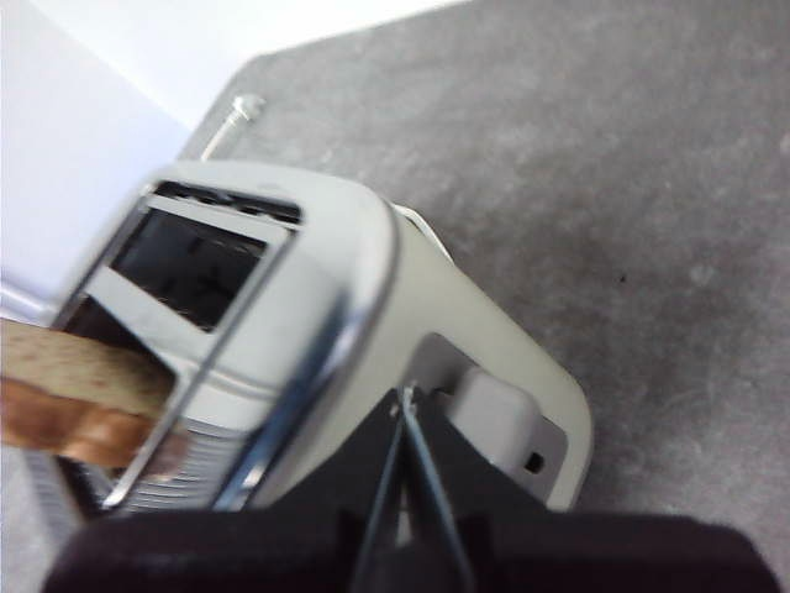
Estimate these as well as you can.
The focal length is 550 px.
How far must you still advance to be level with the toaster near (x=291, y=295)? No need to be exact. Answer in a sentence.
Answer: Projected onto the approach axis, the distance from the fingertips to the toaster near (x=291, y=295) comes to 5 cm.
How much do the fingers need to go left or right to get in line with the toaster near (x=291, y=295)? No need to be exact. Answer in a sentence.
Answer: Seen from the wrist camera, the toaster near (x=291, y=295) is offset from the fingertips by 3 cm left.
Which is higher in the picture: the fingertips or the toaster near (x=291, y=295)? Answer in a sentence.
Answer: The toaster near (x=291, y=295) is higher in the picture.
